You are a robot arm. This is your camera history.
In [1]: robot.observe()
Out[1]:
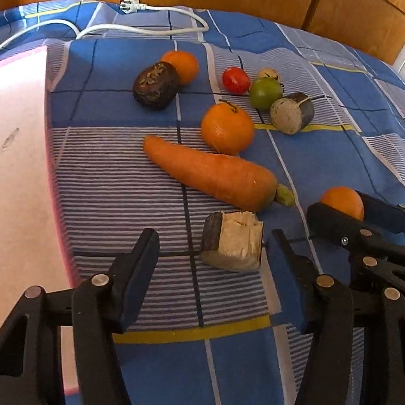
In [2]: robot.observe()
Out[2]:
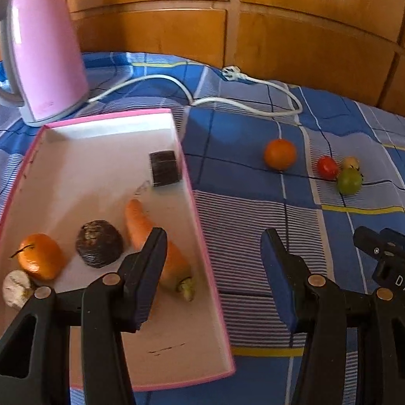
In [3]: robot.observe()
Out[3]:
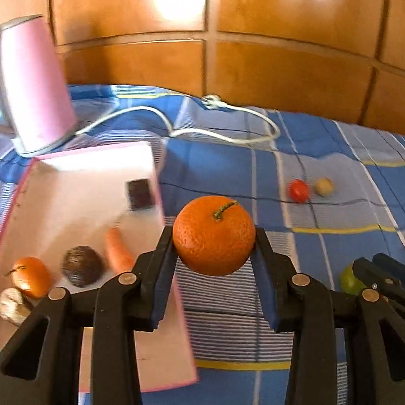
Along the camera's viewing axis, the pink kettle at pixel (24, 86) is 27.1 cm out.
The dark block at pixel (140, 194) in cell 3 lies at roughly 24.2 cm from the camera.
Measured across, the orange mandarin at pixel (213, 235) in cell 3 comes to 3.7 cm.
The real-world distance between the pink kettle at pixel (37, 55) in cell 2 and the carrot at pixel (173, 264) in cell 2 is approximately 33.8 cm.
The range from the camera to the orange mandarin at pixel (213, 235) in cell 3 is 9.6 cm.
